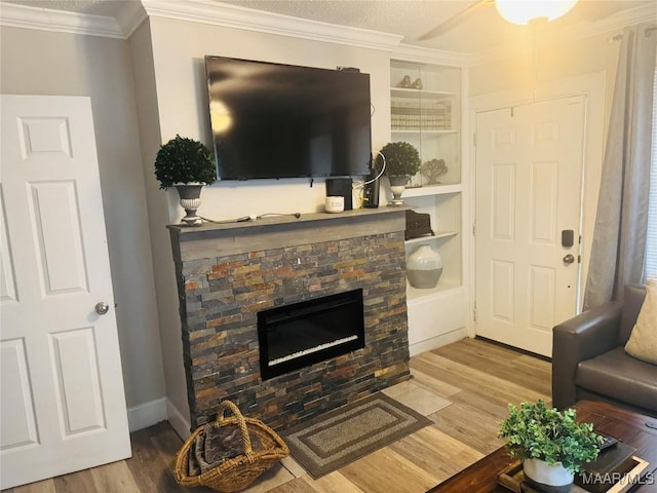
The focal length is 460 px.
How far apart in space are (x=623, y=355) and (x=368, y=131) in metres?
2.09

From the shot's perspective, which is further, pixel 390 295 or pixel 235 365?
pixel 390 295

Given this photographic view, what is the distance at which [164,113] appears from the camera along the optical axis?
2.46 metres

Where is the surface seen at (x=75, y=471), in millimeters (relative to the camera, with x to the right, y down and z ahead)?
(-1409, 1255, 2535)

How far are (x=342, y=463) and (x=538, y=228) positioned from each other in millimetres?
2386

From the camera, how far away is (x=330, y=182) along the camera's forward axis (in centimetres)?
305

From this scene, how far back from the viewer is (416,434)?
2711 millimetres

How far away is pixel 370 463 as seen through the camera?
2465 mm

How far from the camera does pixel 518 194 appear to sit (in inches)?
147

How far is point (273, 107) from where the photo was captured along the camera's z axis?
106 inches

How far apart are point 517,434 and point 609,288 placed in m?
2.08

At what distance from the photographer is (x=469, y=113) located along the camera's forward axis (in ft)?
13.0

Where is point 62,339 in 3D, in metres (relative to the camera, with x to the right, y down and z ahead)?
(-1.44, 0.50, 2.46)

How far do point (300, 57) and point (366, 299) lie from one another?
1.66 metres

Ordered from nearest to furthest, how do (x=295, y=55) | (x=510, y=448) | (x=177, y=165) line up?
(x=510, y=448), (x=177, y=165), (x=295, y=55)

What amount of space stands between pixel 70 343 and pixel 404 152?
7.80 ft

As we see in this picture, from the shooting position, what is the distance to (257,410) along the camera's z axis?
8.97 feet

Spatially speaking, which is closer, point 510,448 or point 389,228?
point 510,448

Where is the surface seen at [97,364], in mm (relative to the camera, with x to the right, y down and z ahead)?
(-1298, 659, 2553)

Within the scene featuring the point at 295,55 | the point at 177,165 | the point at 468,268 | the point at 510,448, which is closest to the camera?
the point at 510,448

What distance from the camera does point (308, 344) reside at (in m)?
2.96

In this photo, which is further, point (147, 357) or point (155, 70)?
point (147, 357)

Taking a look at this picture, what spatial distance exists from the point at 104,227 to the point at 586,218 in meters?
3.23
